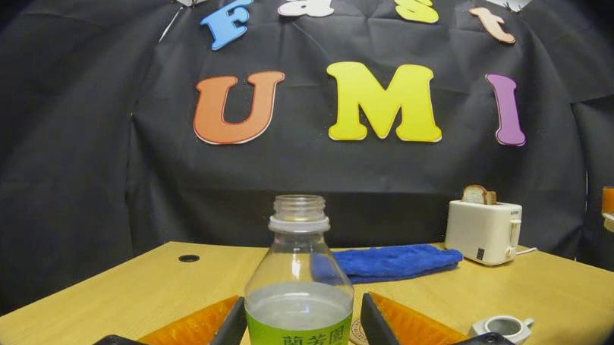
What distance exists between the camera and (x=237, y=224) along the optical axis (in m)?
0.656

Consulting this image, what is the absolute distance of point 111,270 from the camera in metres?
0.323

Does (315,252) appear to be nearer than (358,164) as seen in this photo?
Yes

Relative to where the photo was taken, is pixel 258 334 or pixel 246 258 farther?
pixel 246 258

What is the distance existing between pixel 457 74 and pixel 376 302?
34.69 inches

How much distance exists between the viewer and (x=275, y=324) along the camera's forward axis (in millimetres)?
84

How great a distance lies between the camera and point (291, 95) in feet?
2.306

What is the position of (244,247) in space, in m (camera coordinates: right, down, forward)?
(-0.167, 0.223, 0.596)

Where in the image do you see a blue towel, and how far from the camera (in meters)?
(395,262), 0.414 meters

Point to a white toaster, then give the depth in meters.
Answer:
(485,231), 0.435 meters

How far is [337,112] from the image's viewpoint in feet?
2.220

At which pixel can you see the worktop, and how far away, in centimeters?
(145, 293), 26.5 centimeters

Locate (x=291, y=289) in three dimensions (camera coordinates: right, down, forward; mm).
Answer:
(-7, 57, 93)

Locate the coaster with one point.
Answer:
(358,334)

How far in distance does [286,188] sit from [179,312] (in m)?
0.459

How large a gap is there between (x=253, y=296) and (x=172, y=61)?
3.304ft

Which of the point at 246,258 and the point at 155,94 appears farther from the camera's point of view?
the point at 155,94

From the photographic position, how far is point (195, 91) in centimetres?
73.9

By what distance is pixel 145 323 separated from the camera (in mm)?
186

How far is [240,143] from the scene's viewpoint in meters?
0.688

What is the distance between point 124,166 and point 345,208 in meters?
0.734
